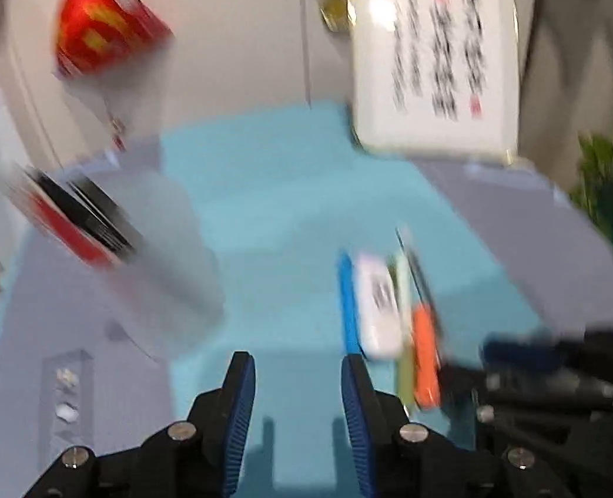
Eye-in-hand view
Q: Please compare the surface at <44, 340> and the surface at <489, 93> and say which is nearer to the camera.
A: the surface at <44, 340>
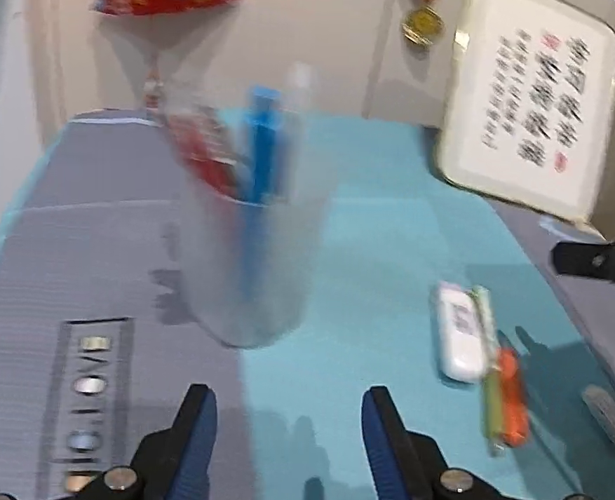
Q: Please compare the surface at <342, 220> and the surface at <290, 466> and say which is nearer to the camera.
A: the surface at <290, 466>
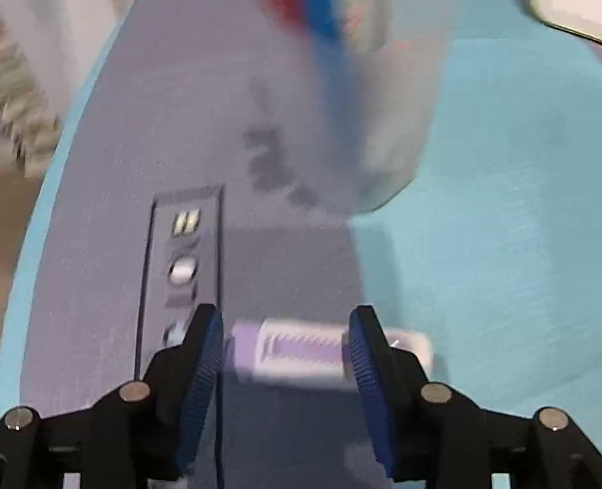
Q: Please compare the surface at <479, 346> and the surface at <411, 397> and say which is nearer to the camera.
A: the surface at <411, 397>
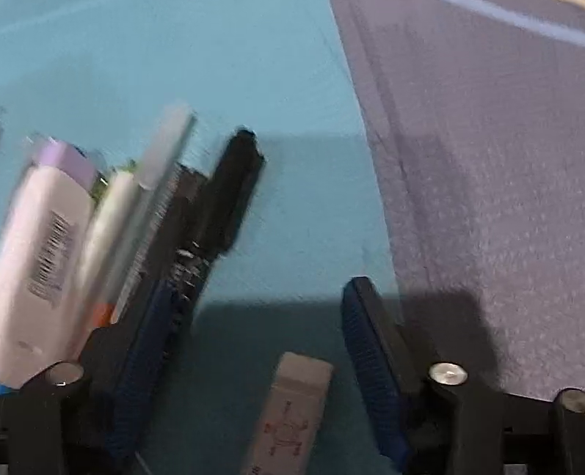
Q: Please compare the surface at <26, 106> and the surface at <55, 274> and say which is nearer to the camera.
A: the surface at <55, 274>
